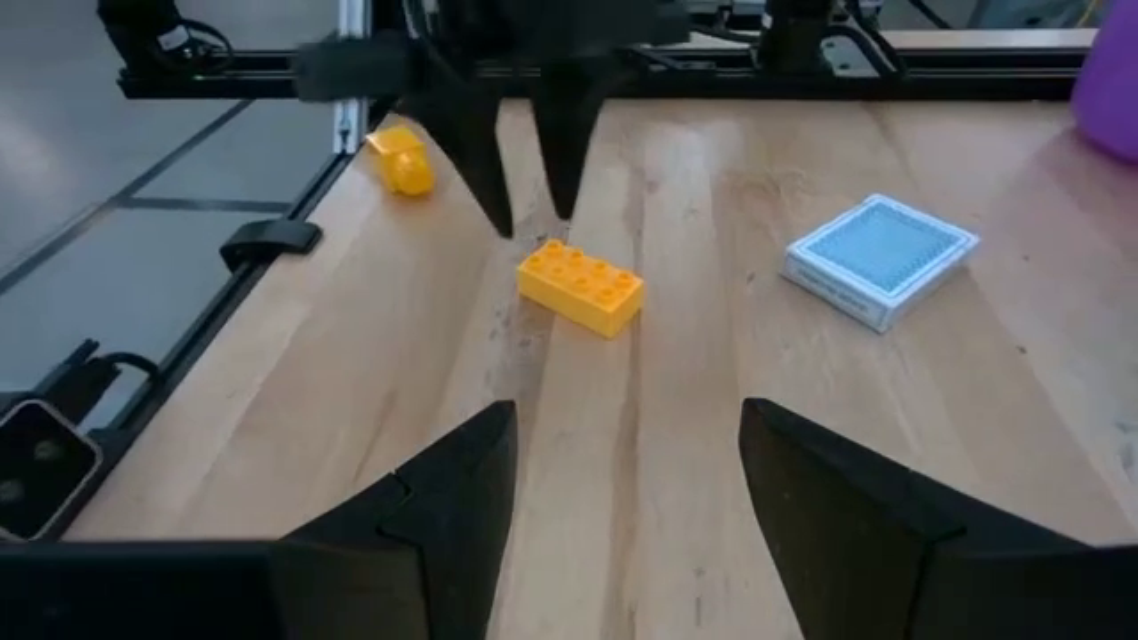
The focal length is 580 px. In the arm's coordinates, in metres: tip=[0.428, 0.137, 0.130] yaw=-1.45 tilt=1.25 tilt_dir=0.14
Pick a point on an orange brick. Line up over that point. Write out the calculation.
Orange brick: pixel (594, 292)
Going straight down, the gripper lands: below the picture
Offset right in the picture ≈ -0.005 m
Offset up in the picture ≈ 0.167 m
Picture right, in the arm's axes = (cos(yaw), sin(yaw)) = (cos(-1.45), sin(-1.45)) = (0.121, -0.993)
Picture up, in the arm's axes = (-sin(yaw), cos(yaw)) = (0.993, 0.121)
Move = offset right * picture right + offset up * picture up = -0.005 * (0.121, -0.993) + 0.167 * (0.993, 0.121) = (0.165, 0.025) m
New position = tip + move = (0.428, 0.137) + (0.165, 0.025) = (0.593, 0.162) m
Distance to move = sqrt(0.165^2 + 0.025^2) = 0.167 m
Lined up before the move (within 0.02 m)? 0.167 >= 0.02, so no
